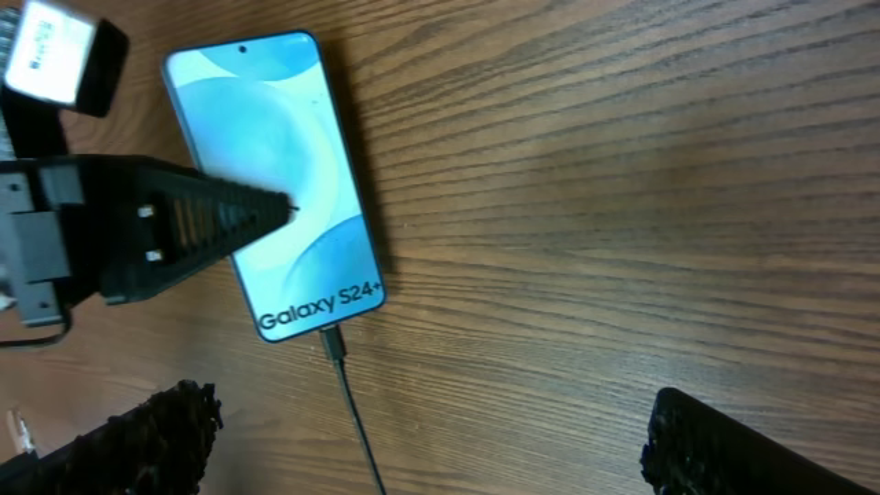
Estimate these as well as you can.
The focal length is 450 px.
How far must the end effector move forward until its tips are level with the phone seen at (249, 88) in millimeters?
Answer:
158
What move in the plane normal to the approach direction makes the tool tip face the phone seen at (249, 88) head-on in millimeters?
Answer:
left by 92, then up by 51
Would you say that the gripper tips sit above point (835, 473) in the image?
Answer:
yes
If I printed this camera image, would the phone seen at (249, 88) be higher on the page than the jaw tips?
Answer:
yes
